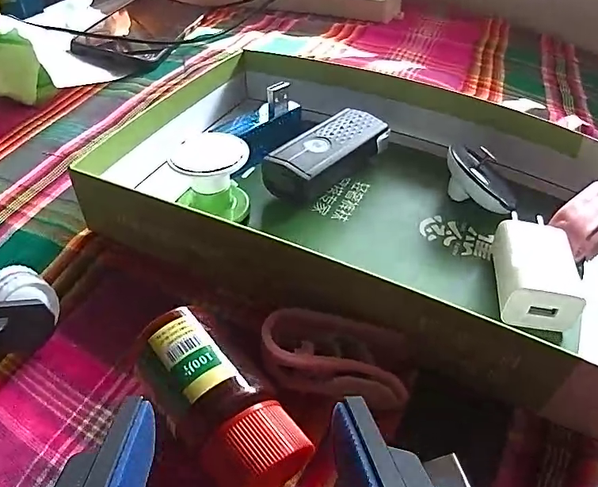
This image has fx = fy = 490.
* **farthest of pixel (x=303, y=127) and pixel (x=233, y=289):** pixel (x=303, y=127)
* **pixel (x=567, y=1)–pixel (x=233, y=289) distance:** 51 centimeters
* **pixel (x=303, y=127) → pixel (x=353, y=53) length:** 13 centimeters
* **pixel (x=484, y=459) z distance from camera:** 14 centimeters
